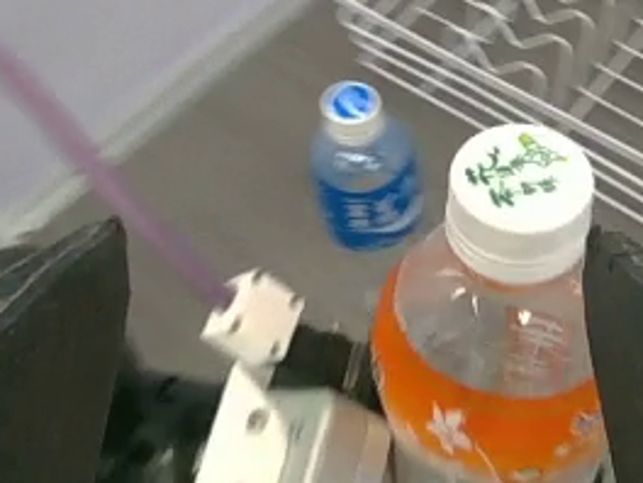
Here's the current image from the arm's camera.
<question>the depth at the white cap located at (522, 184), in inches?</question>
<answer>approximately 7.5 in</answer>
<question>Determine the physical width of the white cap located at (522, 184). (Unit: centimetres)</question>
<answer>approximately 2.8 cm</answer>
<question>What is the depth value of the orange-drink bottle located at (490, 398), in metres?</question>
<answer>approximately 0.217 m</answer>
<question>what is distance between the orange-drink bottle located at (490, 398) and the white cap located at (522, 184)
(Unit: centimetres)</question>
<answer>approximately 5.7 cm</answer>
